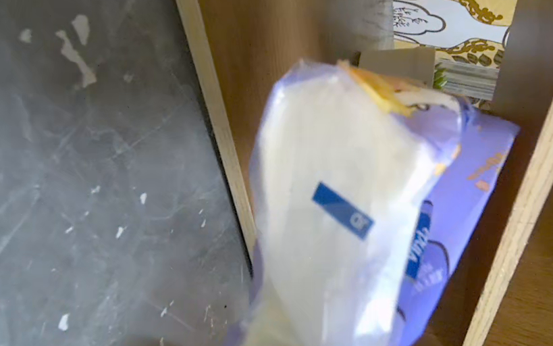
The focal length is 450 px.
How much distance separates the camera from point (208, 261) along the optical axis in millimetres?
299

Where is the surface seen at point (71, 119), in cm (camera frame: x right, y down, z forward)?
(-7.4, -1.9, 17.1)

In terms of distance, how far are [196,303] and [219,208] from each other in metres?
0.057

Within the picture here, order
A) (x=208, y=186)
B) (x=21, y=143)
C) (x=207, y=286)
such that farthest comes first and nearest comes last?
1. (x=207, y=286)
2. (x=208, y=186)
3. (x=21, y=143)

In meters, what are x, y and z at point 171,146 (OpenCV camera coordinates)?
(-0.051, -0.014, 0.230)

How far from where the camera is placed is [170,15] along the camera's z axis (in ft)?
0.673

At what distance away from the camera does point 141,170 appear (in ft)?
0.705

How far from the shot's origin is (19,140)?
154 mm

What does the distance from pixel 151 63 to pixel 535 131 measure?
0.162 metres

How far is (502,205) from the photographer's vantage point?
8.44 inches

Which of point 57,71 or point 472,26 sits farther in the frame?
point 472,26

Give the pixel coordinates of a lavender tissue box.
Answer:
[352, 188]

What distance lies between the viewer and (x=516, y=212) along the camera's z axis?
193 millimetres

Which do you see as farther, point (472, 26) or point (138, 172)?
point (472, 26)

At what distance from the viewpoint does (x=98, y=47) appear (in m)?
0.173

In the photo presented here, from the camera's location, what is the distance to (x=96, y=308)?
210 millimetres

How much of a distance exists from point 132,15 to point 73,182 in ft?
0.214

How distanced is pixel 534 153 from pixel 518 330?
0.695 feet
